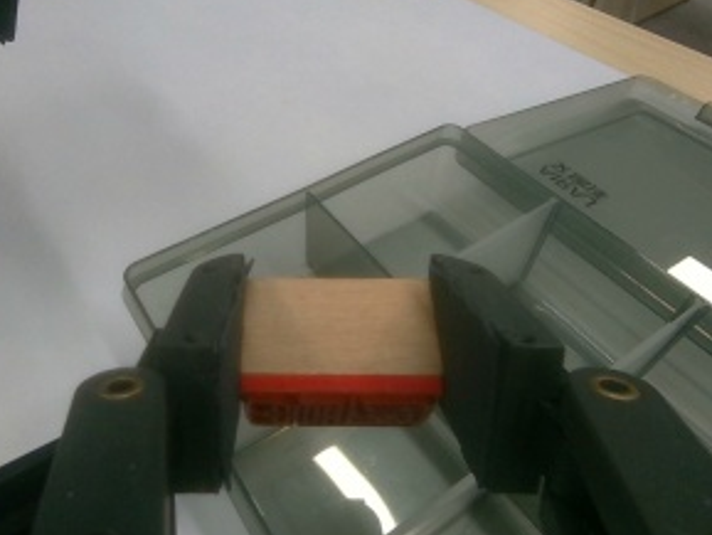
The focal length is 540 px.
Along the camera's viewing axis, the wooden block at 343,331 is 84 mm out.
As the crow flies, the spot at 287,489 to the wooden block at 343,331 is 92 mm.
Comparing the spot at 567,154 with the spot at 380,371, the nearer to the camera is the spot at 380,371.
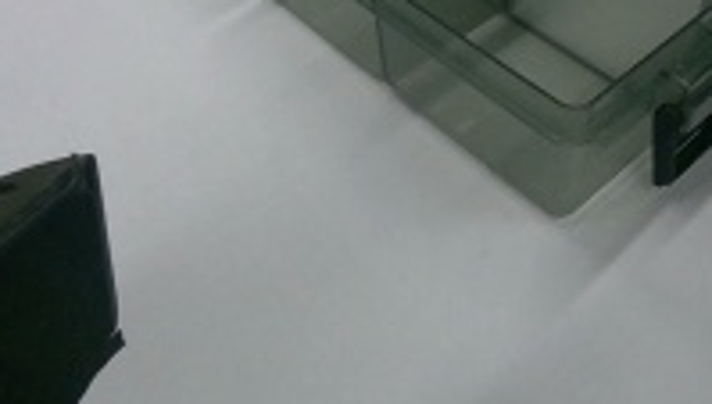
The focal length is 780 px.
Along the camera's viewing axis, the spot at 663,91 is 162 mm out.
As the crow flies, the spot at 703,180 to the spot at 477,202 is 57 mm.
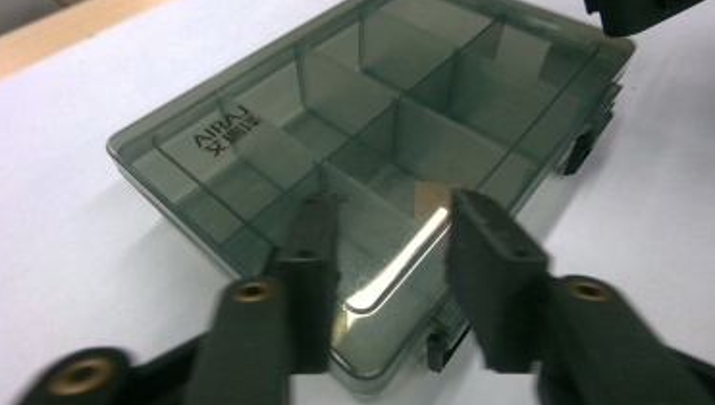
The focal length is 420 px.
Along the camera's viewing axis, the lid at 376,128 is 176 mm out.
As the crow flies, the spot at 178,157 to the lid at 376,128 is 80 mm.
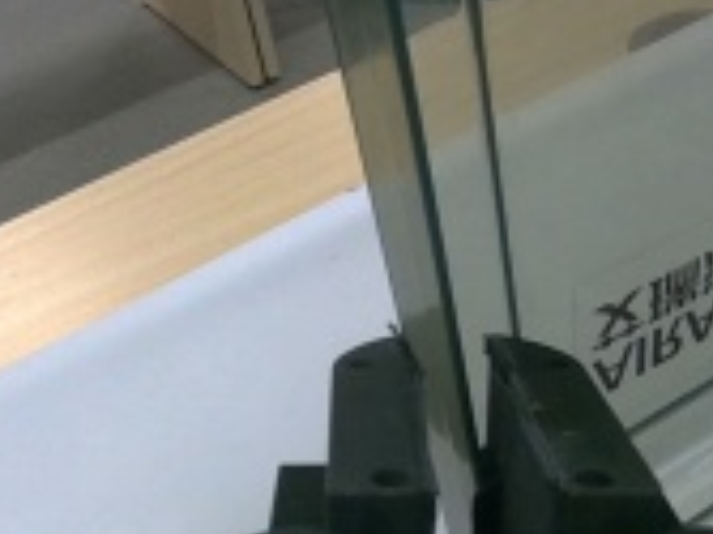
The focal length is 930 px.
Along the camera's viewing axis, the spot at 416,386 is 97 mm out.
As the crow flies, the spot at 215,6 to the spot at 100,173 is 375 mm.
